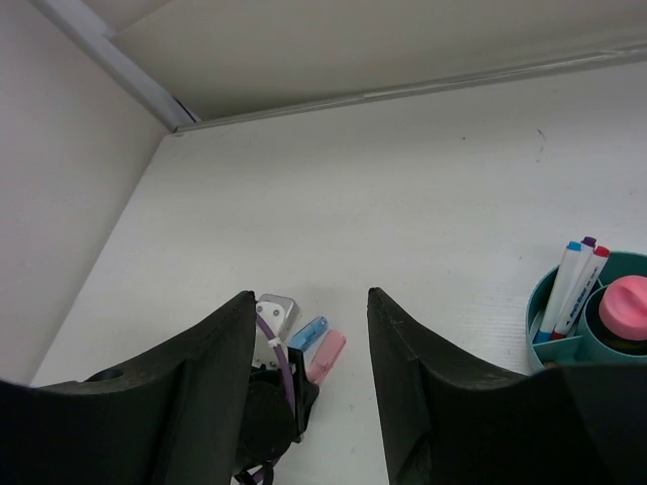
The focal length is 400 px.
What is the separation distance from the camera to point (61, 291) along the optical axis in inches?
31.34

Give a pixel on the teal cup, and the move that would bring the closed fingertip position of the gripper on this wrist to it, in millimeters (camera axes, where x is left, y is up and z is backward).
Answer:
(566, 343), offset (-218, -67, -201)

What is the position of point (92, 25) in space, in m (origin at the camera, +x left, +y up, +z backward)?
(0.505, 0.476, -0.855)

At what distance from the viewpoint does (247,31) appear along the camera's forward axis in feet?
2.40

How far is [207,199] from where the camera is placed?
0.80m

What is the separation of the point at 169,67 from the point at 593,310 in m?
0.94

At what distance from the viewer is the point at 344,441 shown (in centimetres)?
46.7

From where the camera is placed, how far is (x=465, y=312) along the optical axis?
0.49 meters

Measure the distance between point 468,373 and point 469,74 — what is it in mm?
731

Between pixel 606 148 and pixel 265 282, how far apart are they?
512 mm

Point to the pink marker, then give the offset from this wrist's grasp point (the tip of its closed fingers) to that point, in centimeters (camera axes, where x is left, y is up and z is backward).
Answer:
(327, 356), offset (-0.7, -12.4, -36.7)

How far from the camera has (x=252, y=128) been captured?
0.86 metres

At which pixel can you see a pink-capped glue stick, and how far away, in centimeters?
[622, 303], 29.3 centimeters

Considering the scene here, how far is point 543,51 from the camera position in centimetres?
63.3

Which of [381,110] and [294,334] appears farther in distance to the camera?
[381,110]

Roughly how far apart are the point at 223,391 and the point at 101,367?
0.70m

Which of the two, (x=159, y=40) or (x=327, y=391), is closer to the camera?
(x=327, y=391)

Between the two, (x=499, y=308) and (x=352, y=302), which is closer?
(x=499, y=308)

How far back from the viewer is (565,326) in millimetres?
379

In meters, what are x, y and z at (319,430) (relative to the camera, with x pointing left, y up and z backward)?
(0.007, -0.226, -0.484)
